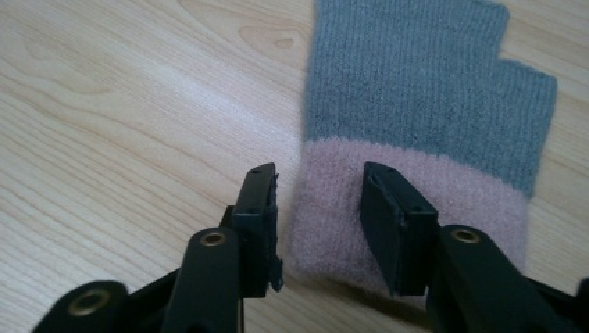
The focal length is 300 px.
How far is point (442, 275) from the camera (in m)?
0.065
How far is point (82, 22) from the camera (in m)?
0.152
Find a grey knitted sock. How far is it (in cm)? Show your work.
Pixel: (436, 110)
Endpoints: (306, 132), (537, 161)
Apparent span = √((537 - 306)² + (161 - 132)²) = 233 px
True span ≈ 10.1 cm
Depth = focal length × true span / apparent span = 300 × 10.1 / 233 = 13.0 cm
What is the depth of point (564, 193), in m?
0.129
